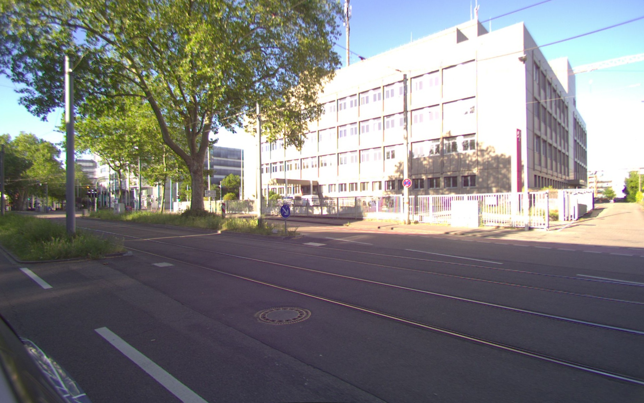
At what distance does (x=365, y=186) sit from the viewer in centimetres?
5492

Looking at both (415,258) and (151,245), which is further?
(151,245)

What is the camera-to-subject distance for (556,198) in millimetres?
24852

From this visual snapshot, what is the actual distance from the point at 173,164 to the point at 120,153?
22.5 feet

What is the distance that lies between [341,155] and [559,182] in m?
38.4

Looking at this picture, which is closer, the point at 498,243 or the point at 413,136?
the point at 498,243

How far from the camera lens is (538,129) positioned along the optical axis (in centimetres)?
4578

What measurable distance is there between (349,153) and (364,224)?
33592 mm

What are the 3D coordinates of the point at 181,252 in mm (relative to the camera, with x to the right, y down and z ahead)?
(-4338, 1619, 10732)

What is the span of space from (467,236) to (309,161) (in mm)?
49221

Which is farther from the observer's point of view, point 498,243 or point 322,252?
point 498,243

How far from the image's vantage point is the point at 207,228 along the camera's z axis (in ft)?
62.2

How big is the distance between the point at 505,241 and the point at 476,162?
3209cm

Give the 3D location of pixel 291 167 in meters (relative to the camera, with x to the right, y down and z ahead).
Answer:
(-5.36, -6.58, 69.78)

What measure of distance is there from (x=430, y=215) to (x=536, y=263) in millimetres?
18313

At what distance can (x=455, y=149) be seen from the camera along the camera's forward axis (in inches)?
1936

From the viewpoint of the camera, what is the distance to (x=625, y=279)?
646cm

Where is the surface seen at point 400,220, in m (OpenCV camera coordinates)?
(6.13, 1.46, 24.62)

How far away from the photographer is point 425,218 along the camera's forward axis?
23281mm

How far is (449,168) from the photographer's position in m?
45.0

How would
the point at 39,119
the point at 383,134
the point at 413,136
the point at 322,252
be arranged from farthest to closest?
1. the point at 383,134
2. the point at 413,136
3. the point at 39,119
4. the point at 322,252

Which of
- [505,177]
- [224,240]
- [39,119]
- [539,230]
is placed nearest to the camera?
[224,240]

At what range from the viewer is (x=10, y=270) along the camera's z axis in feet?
25.8
